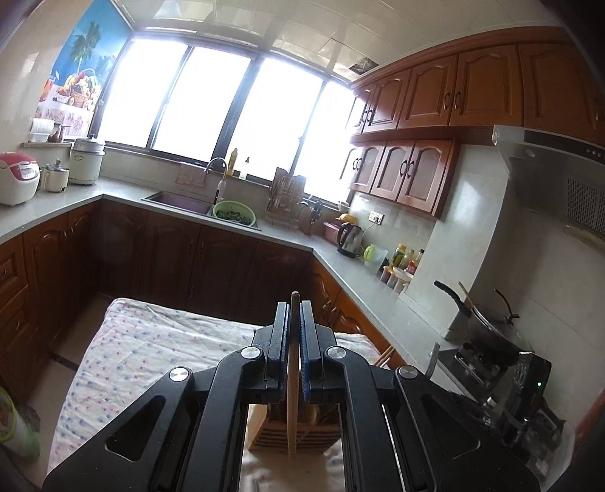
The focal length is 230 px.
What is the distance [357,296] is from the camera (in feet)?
3.175

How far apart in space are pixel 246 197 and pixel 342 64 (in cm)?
143.4

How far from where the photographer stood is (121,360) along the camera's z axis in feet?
1.088

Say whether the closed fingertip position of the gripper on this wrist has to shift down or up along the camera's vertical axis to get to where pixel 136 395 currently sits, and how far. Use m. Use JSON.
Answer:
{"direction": "down", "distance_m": 0.222}

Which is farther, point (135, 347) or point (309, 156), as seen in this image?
point (309, 156)

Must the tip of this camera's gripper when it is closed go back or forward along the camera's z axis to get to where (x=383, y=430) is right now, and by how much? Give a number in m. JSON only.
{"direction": "back", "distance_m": 0.089}

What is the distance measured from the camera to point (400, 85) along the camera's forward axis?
1.151m

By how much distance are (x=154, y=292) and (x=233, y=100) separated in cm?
168.2

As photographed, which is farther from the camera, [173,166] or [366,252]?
[173,166]

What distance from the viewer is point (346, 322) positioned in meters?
0.998

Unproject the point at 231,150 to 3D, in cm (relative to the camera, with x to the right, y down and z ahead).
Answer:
(-52.0, -85.2, 186.3)

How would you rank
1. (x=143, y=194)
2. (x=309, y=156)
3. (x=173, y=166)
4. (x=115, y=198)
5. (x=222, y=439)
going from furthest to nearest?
(x=309, y=156), (x=173, y=166), (x=143, y=194), (x=115, y=198), (x=222, y=439)

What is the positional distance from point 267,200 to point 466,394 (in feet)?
5.867

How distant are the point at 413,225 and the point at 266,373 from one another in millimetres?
1598

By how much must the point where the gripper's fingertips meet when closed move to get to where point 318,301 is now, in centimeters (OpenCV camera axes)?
(15.4, 25.8, 114.7)

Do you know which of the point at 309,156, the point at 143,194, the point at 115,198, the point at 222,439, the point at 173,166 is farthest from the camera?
the point at 309,156

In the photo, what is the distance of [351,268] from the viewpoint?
1362 mm

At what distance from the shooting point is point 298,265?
1522 mm

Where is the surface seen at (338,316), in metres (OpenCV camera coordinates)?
(0.228, 0.325, 1.076)

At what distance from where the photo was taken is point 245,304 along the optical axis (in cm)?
153.7

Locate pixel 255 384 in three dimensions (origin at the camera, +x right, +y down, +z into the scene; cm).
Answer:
(-1.2, 4.5, 6.8)

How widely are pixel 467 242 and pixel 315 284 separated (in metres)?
0.873

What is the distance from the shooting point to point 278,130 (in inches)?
75.59

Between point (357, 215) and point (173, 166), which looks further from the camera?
point (357, 215)

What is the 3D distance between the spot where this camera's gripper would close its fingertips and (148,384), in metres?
0.387

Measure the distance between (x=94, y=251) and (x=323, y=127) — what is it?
2161 millimetres

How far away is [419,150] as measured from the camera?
3.628 feet
